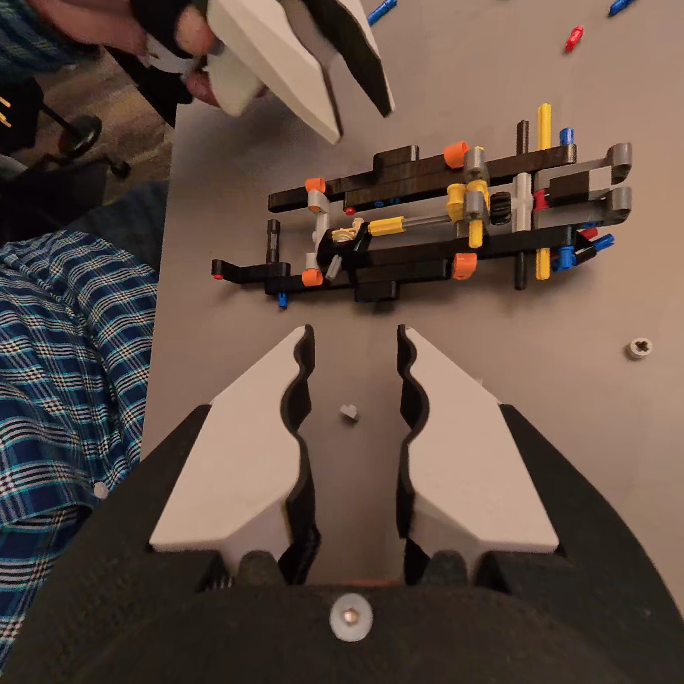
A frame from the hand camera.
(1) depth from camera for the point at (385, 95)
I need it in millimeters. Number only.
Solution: 188
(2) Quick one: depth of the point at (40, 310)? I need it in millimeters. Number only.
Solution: 245
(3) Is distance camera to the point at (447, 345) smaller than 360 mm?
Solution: Yep
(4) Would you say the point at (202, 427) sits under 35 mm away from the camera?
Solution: Nope
